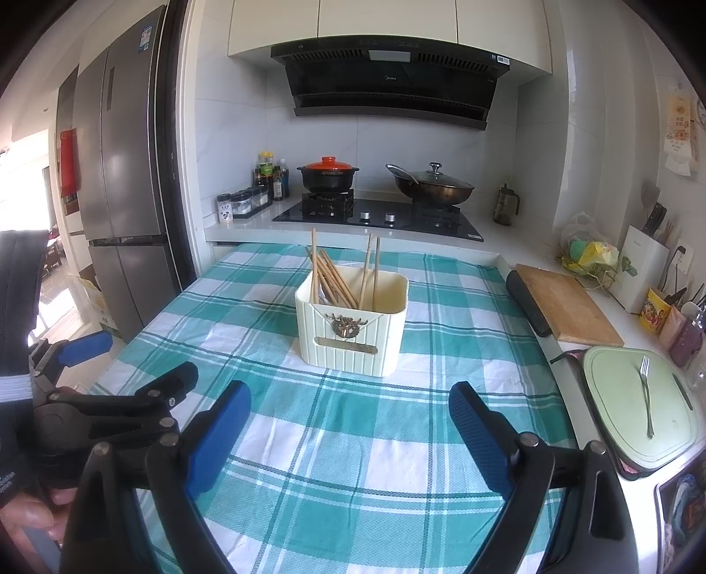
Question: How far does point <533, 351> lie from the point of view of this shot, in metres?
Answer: Roughly 0.46 m from the viewpoint.

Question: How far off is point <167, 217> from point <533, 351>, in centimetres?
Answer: They're about 119 cm apart.

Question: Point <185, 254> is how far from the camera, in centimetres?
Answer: About 88 cm.

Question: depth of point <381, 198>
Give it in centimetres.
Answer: Its depth is about 126 cm.

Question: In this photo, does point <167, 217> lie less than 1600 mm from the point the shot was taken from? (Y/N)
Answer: Y

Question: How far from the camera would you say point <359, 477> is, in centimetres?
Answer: Estimated at 28 cm.

